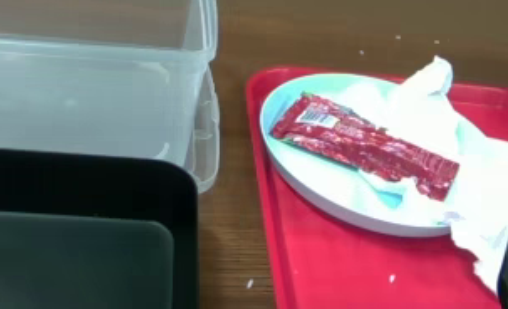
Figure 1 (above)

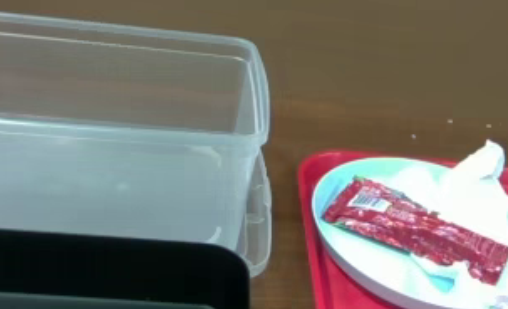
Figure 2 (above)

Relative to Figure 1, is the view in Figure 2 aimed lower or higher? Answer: higher
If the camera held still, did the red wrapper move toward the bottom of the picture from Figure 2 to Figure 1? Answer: no
